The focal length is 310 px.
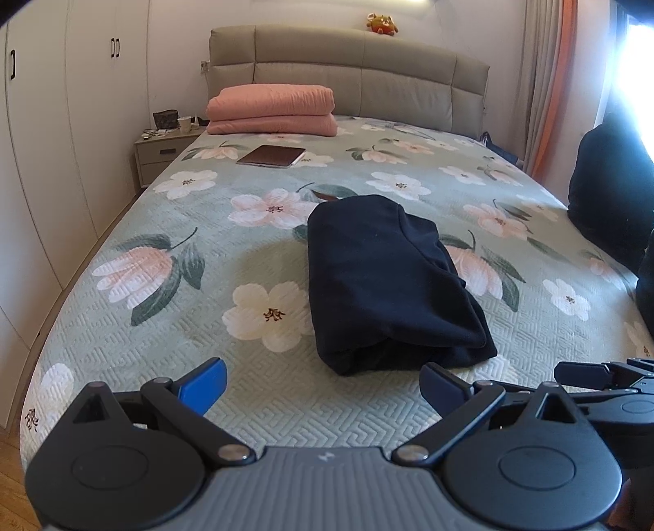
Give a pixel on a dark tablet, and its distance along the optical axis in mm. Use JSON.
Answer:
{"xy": [272, 155], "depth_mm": 970}

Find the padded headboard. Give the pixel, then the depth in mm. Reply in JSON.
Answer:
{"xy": [347, 70], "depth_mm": 1566}

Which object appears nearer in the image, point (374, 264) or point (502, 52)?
point (374, 264)

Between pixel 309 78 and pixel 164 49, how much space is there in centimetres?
114.4

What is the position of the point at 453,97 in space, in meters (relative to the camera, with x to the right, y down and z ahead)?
(0.863, -1.336, 1.727)

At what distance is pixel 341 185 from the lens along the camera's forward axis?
0.807 metres

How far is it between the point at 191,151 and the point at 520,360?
1214 mm

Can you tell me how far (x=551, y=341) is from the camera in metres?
0.416

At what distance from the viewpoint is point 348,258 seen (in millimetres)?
380

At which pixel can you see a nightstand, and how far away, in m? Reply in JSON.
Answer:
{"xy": [163, 151], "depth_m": 1.601}

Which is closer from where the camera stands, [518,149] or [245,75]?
[245,75]

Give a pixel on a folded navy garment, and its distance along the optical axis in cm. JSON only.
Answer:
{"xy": [384, 281], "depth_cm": 35.3}

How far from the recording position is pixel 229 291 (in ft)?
1.397

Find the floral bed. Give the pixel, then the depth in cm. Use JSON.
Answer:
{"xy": [163, 228], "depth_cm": 55.0}

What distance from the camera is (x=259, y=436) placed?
268mm

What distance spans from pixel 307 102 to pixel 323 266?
3.876 feet

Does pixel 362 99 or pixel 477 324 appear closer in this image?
pixel 477 324

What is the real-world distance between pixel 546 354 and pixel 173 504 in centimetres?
51.9

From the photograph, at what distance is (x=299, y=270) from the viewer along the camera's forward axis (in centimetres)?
47.7

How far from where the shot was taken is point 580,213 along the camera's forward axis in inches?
36.36

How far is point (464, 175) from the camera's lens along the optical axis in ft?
3.504

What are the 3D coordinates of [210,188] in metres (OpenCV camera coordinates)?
(-0.309, -0.251, 0.713)
